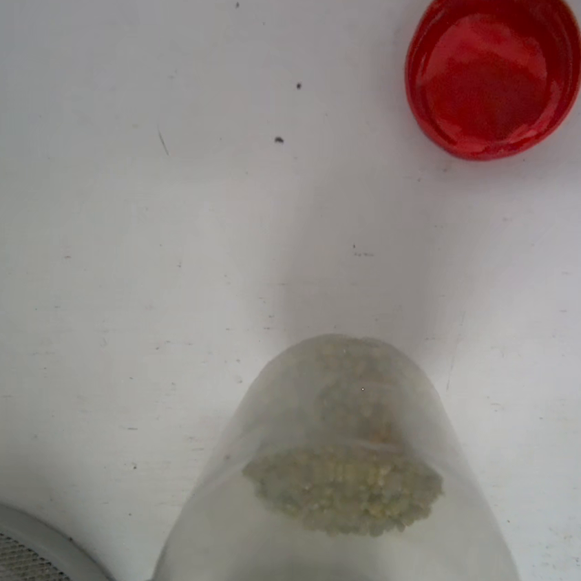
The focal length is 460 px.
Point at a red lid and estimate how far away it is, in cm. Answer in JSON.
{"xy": [494, 64], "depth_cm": 18.5}
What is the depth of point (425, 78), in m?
0.187
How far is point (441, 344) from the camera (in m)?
0.209
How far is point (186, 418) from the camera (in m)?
0.221
